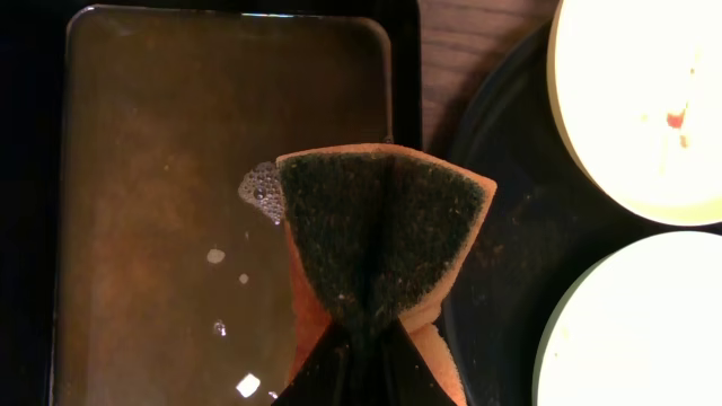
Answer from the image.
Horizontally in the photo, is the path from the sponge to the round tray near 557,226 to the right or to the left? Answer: Right.
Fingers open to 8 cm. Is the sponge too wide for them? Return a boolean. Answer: False
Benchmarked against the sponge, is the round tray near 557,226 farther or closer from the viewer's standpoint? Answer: Farther.
